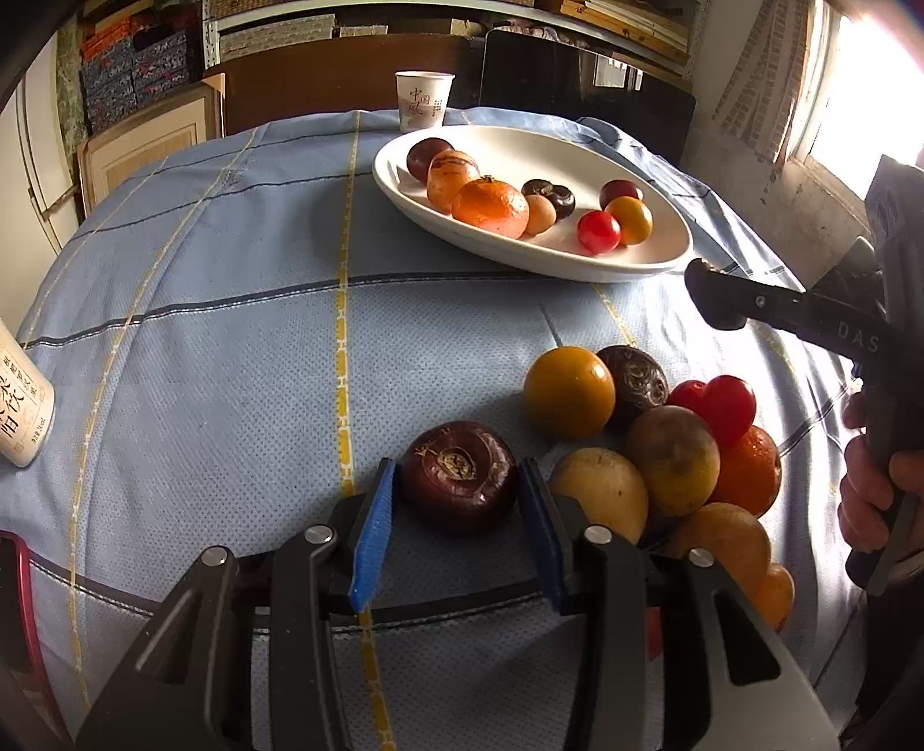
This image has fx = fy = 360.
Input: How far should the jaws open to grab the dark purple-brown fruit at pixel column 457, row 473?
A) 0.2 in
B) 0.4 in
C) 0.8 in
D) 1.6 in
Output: D)
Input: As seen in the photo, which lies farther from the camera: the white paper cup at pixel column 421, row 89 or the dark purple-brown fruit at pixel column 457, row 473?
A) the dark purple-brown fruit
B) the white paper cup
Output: B)
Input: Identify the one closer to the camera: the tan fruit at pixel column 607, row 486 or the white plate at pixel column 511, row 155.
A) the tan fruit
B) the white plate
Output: A)
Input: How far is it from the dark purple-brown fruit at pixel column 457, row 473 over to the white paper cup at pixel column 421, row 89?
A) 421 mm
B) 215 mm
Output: A)
